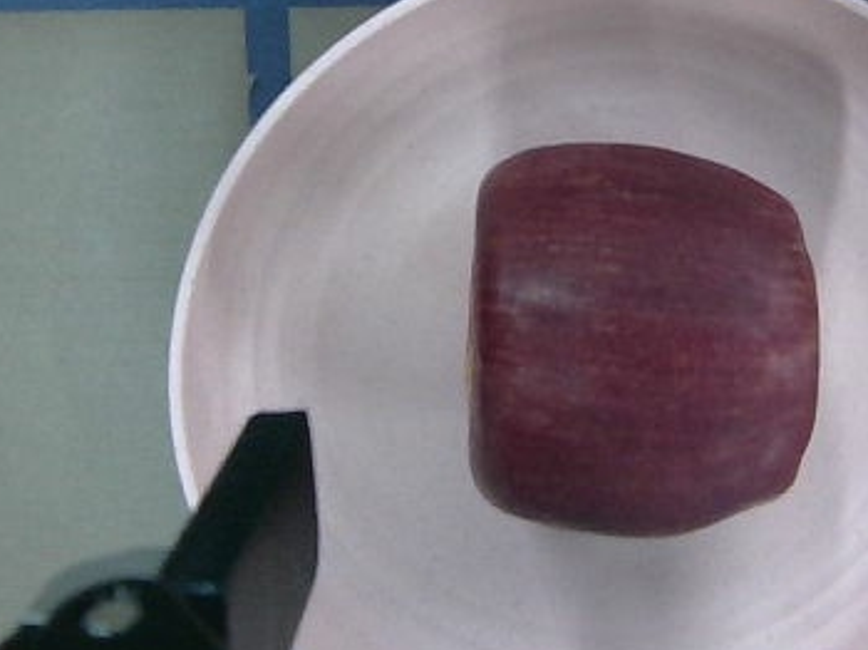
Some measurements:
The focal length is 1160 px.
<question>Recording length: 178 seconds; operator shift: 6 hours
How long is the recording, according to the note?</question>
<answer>178 seconds</answer>
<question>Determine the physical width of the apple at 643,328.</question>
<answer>~6.0cm</answer>
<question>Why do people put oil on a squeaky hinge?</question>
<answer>Oil reduces the friction between the moving parts, which quiets the squeak.</answer>
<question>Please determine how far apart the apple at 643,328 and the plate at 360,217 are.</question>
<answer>~8.9cm</answer>
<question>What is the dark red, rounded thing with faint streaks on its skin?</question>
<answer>An apple</answer>
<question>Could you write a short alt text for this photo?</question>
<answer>Gripper above fruit in a dish</answer>
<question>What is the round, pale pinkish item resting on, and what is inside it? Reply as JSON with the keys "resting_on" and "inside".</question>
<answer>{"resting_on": "pale grey-green surface", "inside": "red apple"}</answer>
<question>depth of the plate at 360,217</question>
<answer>~26.0cm</answer>
